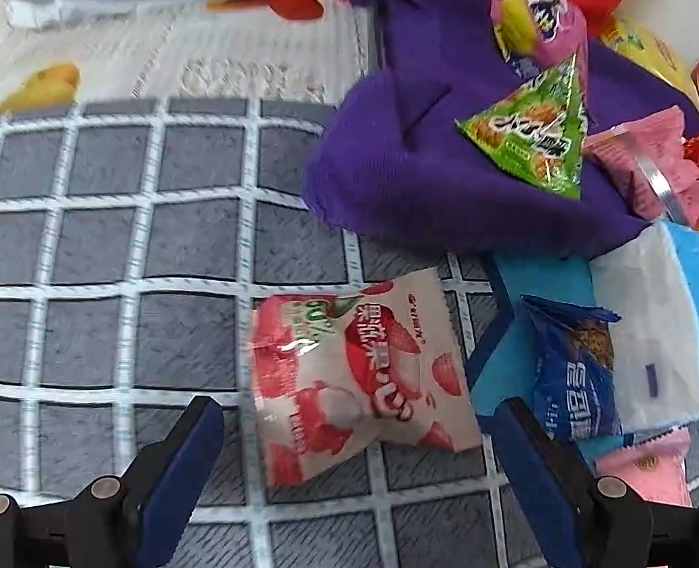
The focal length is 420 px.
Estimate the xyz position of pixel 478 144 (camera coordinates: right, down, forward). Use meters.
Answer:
(0.064, -0.069, 0.192)

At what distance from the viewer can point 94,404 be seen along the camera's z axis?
0.118 metres

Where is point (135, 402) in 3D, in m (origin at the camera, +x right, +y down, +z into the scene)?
(-0.071, 0.039, 0.121)

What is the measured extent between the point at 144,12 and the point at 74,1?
0.055 meters

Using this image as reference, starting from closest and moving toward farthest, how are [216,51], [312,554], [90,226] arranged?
[312,554] → [90,226] → [216,51]

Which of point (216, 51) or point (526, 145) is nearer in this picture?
point (526, 145)

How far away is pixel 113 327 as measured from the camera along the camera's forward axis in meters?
0.129

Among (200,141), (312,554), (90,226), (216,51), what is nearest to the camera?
(312,554)

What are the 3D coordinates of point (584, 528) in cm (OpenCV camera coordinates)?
(4.3, 4.5, 5.8)

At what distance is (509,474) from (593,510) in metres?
0.032

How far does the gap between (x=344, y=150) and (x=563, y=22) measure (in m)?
0.185

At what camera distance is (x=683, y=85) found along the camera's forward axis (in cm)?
30.1

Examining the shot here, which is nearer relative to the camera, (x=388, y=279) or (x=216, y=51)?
(x=388, y=279)

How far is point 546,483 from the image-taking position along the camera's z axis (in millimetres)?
72

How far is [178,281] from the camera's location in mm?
140

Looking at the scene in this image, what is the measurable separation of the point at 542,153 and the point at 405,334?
0.117 meters

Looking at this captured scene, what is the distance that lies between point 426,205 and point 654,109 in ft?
1.039

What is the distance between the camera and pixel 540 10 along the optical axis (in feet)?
0.661

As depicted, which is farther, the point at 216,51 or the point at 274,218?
the point at 216,51

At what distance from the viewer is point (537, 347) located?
0.525 ft

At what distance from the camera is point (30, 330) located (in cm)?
12.1

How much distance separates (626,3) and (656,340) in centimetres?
42.7

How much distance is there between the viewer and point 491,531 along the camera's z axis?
0.127 meters
